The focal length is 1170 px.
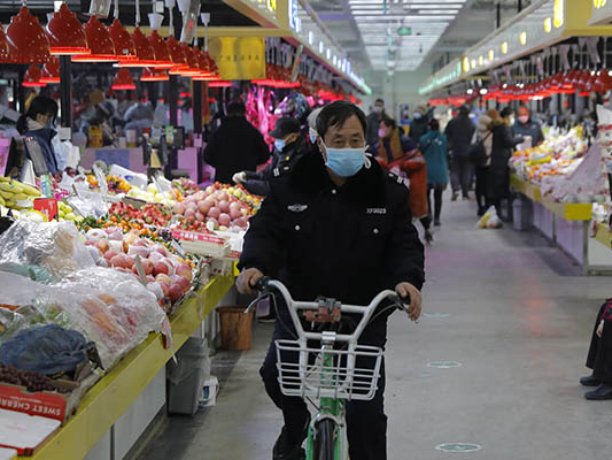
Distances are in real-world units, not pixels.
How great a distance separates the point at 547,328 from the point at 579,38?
272 inches

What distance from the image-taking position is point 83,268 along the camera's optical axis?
5.54 metres

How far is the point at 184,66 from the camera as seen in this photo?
848cm

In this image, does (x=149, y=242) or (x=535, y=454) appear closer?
(x=535, y=454)

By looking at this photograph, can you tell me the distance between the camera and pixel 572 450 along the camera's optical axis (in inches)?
220

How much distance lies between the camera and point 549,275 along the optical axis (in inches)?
467

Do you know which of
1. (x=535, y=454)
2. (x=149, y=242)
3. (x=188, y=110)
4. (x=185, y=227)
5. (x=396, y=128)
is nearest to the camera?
(x=535, y=454)

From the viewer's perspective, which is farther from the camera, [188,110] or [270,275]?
[188,110]

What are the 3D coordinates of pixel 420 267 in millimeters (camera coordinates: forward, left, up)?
(3934, -388, -126)

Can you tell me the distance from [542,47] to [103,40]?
980 cm

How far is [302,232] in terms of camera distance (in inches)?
158

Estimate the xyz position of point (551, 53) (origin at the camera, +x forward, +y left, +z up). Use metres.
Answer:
(18.05, -3.83, 2.75)

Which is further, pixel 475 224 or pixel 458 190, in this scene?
pixel 458 190

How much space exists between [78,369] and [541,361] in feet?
14.8

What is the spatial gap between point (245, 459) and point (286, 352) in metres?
1.73

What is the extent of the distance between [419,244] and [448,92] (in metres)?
45.8

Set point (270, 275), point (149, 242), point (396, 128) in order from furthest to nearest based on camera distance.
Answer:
point (396, 128)
point (149, 242)
point (270, 275)

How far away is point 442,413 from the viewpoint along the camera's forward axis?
634 cm

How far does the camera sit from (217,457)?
5.53m

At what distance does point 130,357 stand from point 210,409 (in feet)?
6.30

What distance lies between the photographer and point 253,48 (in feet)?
45.2

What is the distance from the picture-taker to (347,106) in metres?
3.92

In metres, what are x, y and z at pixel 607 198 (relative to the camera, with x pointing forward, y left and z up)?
(11.13, -2.90, 0.30)
